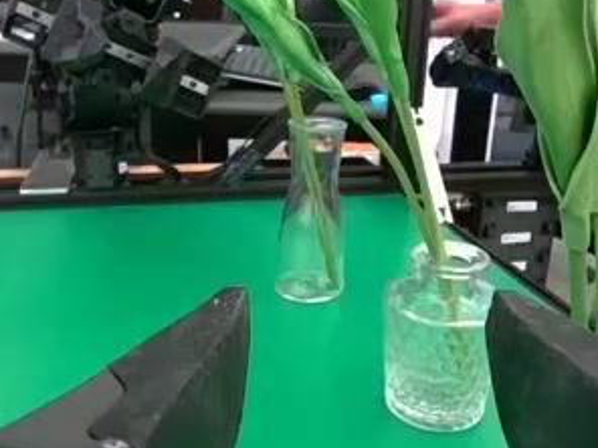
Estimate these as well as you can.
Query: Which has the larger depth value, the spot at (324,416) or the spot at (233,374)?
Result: the spot at (324,416)
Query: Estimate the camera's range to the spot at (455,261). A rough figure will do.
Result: 366 mm
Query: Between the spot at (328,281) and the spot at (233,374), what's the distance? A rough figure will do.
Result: 455 mm
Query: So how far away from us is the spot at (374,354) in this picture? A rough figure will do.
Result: 464 mm
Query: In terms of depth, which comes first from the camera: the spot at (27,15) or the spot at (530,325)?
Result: the spot at (530,325)
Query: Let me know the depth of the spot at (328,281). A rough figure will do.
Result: 543 mm
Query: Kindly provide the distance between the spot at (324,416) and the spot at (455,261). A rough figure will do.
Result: 123 mm
